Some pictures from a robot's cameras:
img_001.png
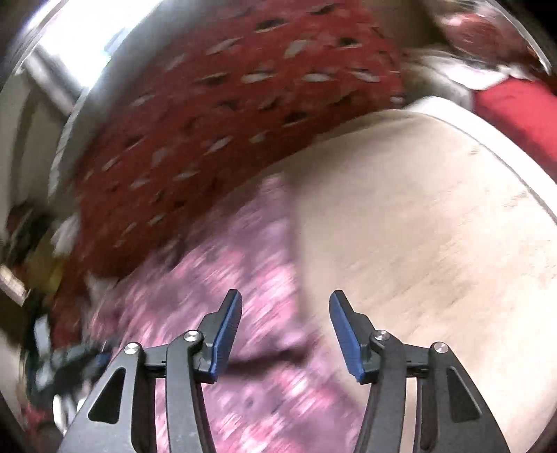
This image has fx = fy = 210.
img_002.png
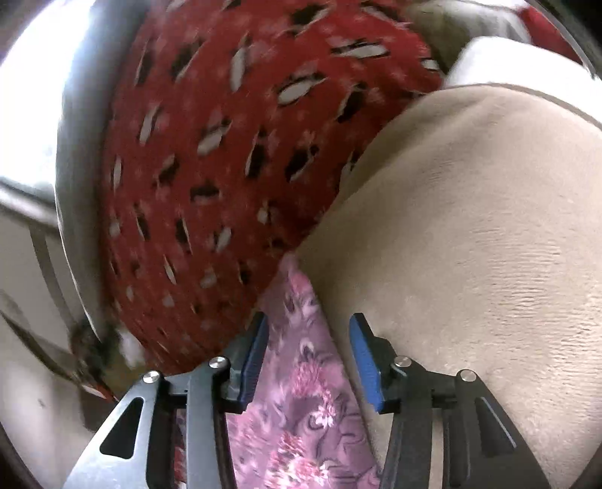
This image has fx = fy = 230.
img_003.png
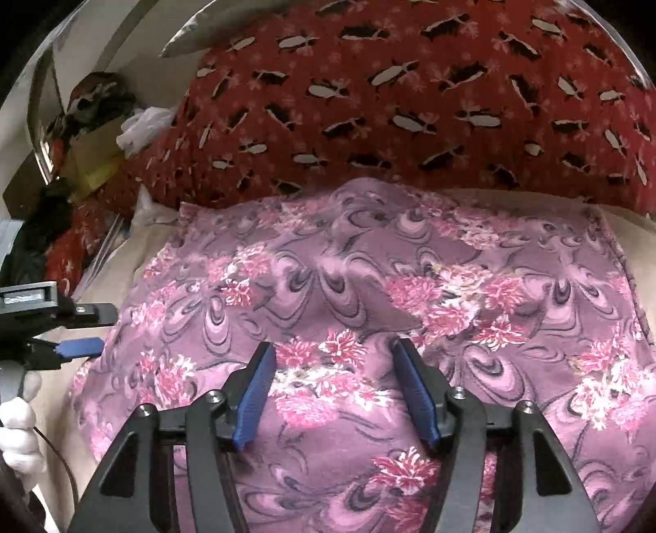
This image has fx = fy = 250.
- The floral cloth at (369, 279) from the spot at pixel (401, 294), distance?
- 1.8 cm
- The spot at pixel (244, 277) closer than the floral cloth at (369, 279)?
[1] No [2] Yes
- [1] No
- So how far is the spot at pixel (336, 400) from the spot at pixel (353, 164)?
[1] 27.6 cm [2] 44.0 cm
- [1] 27.6 cm
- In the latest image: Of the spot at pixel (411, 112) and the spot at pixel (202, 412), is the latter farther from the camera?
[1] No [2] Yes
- [1] No
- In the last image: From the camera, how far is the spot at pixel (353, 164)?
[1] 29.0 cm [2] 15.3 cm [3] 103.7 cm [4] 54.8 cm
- [1] 29.0 cm
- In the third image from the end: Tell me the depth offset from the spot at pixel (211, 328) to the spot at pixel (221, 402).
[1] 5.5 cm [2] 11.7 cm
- [1] 5.5 cm
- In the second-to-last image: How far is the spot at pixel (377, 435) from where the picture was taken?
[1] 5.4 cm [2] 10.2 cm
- [2] 10.2 cm
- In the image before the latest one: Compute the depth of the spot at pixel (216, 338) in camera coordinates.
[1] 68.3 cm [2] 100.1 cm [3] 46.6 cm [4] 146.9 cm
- [3] 46.6 cm
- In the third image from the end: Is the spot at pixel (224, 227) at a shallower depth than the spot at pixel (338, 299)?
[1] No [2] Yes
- [1] No
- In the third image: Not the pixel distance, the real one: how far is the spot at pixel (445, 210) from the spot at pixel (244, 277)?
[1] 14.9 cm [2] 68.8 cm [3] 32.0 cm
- [1] 14.9 cm
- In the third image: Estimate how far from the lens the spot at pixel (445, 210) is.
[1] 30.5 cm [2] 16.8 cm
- [2] 16.8 cm
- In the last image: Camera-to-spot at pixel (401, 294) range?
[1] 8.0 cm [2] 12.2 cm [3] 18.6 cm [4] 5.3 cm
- [2] 12.2 cm
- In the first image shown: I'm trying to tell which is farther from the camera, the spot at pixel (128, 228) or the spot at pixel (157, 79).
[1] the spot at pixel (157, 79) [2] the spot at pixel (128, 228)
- [2] the spot at pixel (128, 228)
